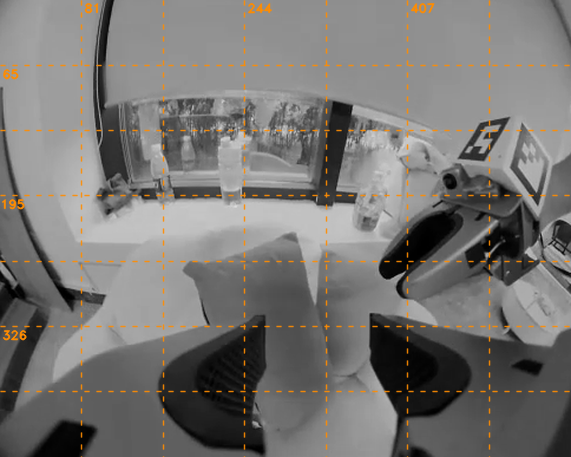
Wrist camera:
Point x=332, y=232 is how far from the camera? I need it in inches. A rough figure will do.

Looks like 23 in.

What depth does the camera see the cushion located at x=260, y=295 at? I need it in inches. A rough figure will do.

Looks like 10 in.

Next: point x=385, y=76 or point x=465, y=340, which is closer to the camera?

Point x=465, y=340, it seems.

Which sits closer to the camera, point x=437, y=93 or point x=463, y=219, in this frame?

The closer one is point x=463, y=219.

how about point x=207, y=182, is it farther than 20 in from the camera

yes

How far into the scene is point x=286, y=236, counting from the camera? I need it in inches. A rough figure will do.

It's about 13 in away.

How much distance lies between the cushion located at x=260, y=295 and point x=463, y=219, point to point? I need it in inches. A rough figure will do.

Around 10 in, point to point.

